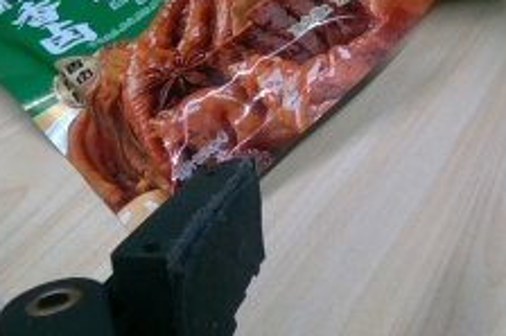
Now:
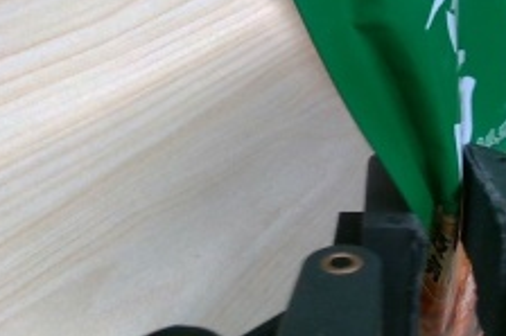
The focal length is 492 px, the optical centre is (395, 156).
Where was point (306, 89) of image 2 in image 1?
out of view
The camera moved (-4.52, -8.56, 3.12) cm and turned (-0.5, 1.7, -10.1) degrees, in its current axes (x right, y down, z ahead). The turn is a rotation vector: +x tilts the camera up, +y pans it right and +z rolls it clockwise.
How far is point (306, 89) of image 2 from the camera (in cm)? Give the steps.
Same point in image 1: out of view, so can't triangulate
Depth by eye ≈ 23.7 cm
